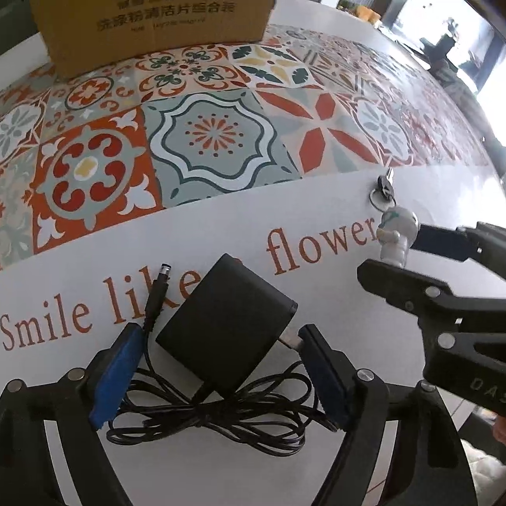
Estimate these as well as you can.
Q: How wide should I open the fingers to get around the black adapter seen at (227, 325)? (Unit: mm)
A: 40 mm
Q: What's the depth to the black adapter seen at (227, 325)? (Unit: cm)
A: 9.6 cm
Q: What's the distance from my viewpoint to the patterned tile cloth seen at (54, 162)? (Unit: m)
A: 0.133 m
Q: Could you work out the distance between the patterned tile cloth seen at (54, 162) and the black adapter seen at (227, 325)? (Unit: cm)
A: 16.6 cm
